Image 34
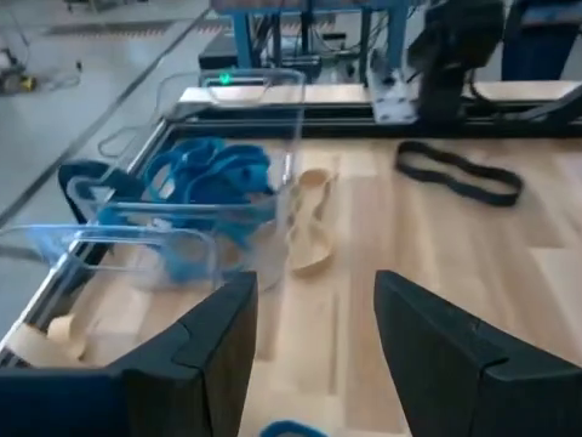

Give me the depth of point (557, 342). Point (557, 342) sits 28.9 centimetres from the camera.
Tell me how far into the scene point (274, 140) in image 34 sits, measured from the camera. Measured from the camera, point (274, 140) in image 34 is 53.5 centimetres away.
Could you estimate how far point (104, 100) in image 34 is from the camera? Seen from the camera, point (104, 100) in image 34 lies at a depth of 291.9 centimetres.
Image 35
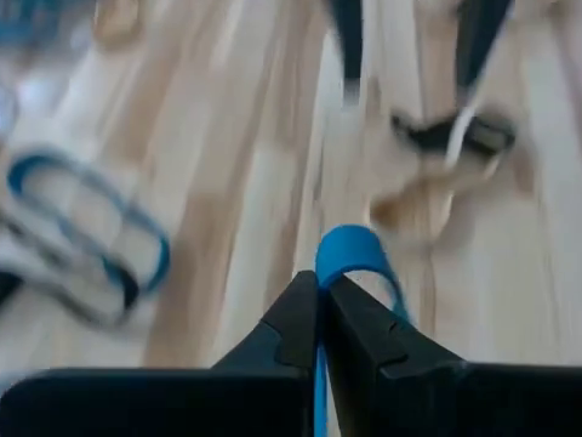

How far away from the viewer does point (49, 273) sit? The estimated depth of point (49, 273) from the camera is 27.1 centimetres.
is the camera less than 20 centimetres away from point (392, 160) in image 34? Nope.
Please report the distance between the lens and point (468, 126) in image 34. The scene depth at point (468, 126) in image 34 is 50.6 centimetres.
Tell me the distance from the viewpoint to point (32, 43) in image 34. From the lens, point (32, 43) in image 34 is about 388.2 centimetres away.
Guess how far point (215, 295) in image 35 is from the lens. Point (215, 295) in image 35 has a depth from the camera of 26.5 centimetres.
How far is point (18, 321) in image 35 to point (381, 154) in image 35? From point (18, 321) in image 35 to point (381, 154) in image 35 it is 28.7 centimetres.
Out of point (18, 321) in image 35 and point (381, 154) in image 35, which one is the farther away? From the camera's viewpoint, the farther of point (18, 321) in image 35 and point (381, 154) in image 35 is point (381, 154) in image 35.
